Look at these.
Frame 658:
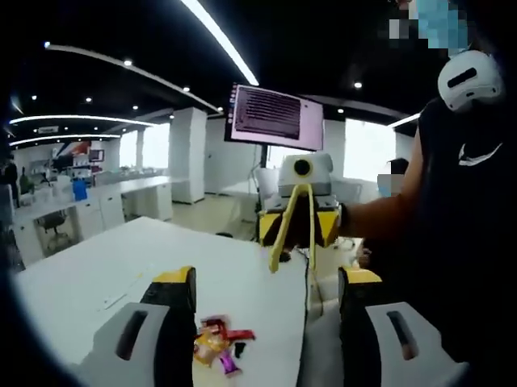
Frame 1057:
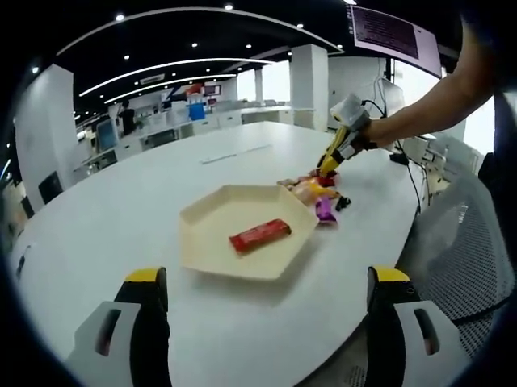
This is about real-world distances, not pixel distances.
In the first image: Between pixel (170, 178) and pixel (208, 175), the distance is 1.6 metres.
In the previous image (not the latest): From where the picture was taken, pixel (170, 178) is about 3.6 metres away.
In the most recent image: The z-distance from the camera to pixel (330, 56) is 3.6 metres.
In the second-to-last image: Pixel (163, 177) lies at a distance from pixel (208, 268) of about 3.9 metres.
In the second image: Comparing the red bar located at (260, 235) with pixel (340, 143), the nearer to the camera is the red bar located at (260, 235).
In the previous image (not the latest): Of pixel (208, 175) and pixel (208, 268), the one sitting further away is pixel (208, 175).
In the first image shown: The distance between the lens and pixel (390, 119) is 3.7 metres.
